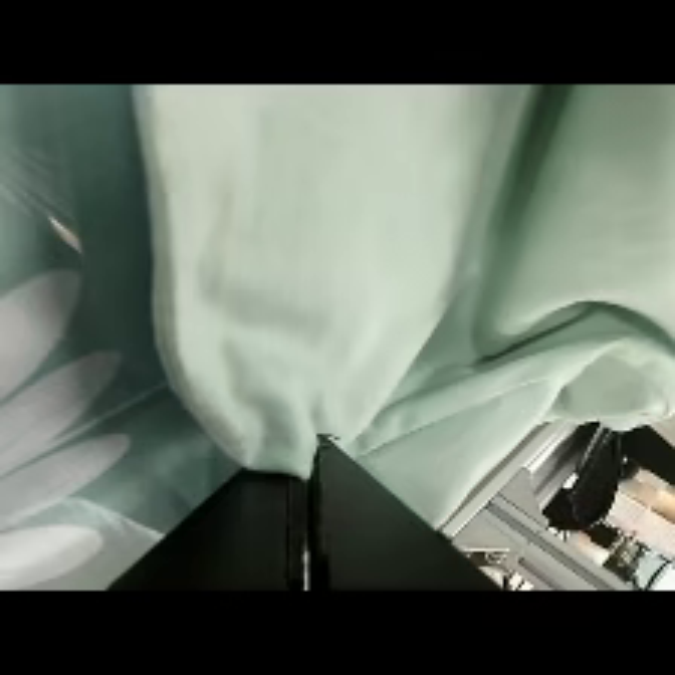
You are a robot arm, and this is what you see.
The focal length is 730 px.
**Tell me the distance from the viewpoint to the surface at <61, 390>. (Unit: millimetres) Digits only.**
118

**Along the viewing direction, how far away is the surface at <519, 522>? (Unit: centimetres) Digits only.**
35.9

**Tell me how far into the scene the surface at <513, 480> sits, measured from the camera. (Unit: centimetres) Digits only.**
37.2

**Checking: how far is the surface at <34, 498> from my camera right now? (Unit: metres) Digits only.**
0.125

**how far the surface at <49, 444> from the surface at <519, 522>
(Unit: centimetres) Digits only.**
28.8

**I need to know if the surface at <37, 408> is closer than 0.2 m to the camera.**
Yes

